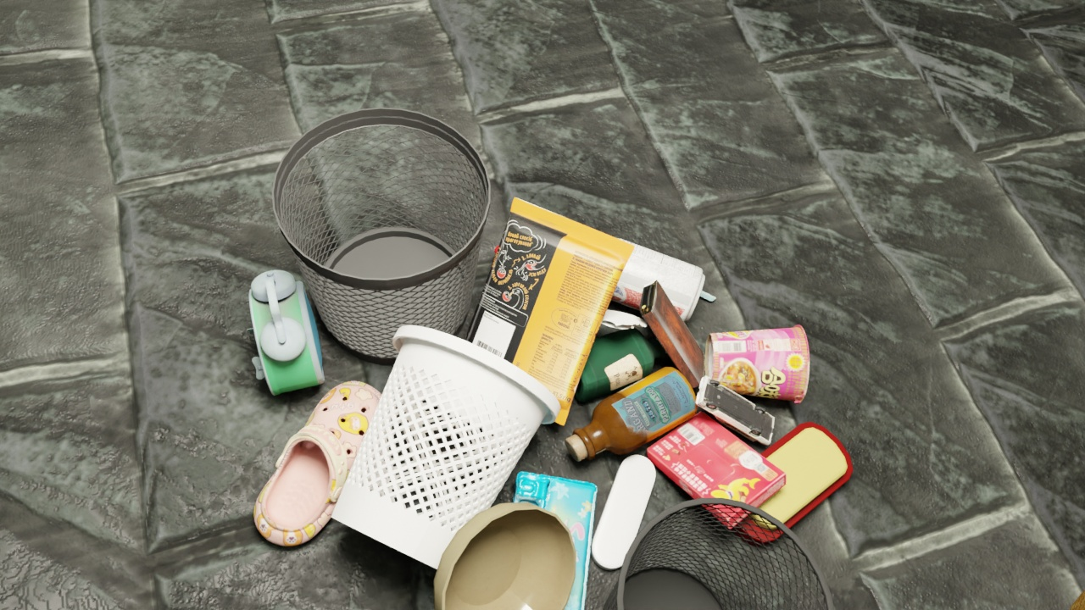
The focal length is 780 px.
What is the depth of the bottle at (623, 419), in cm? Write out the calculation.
Opposite edges: (568, 450), (691, 386)
Real size ≈ 16.1 cm
Size in pixels = √((691 − 568)² + (450 − 386)²) = 139 px
Distance = focal length × real size ÷ size in pixels = 780 × 16.1 ÷ 139 = 90.3 cm
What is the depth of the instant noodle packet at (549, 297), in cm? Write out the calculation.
Opposite edges: (625, 242), (555, 423)
Real size ≈ 22.5 cm
Size in pixels = √((625 − 555)² + (423 − 242)²) = 194 px
Distance = focal length × real size ÷ size in pixels = 780 × 22.5 ÷ 194 = 90.5 cm
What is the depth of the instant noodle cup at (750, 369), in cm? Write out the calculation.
Opposite edges: (704, 363), (810, 363)
Real size ≈ 12.8 cm
Size in pixels = 810 − 704 = 106 px
Distance = focal length × real size ÷ size in pixels = 780 × 12.8 ÷ 106 = 94.2 cm
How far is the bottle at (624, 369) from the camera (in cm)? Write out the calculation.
Opposite edges: (574, 398), (664, 354)
Real size ≈ 12.1 cm
Size in pixels = √((664 − 574)² + (398 − 354)²) = 100 px
Distance = focal length × real size ÷ size in pixels = 780 × 12.1 ÷ 100 = 94.4 cm
